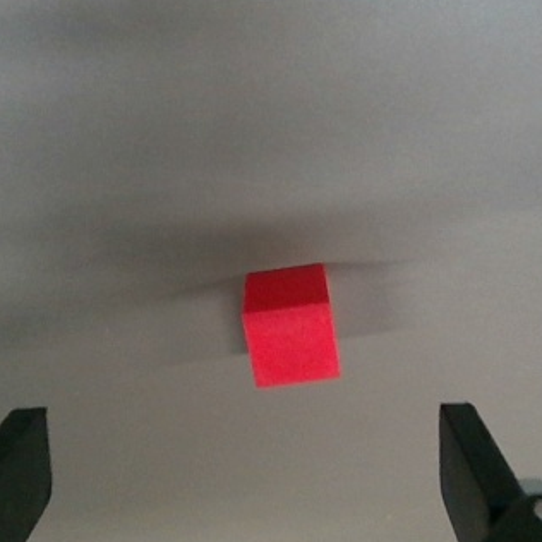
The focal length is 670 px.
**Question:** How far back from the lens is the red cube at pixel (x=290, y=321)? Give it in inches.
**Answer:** 10.2 in

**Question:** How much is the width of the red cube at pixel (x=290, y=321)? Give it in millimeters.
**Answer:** 36 mm

